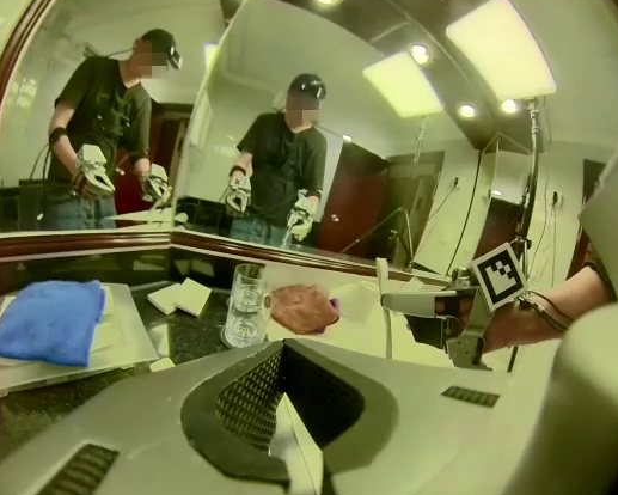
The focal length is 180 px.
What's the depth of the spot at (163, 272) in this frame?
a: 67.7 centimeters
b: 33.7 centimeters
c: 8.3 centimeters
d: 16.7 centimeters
b: 33.7 centimeters

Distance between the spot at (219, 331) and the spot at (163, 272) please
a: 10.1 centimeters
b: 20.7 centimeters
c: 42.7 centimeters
b: 20.7 centimeters

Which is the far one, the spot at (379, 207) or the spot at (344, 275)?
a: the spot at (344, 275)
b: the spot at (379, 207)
b: the spot at (379, 207)

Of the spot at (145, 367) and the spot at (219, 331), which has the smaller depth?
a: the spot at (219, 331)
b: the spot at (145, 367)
b: the spot at (145, 367)

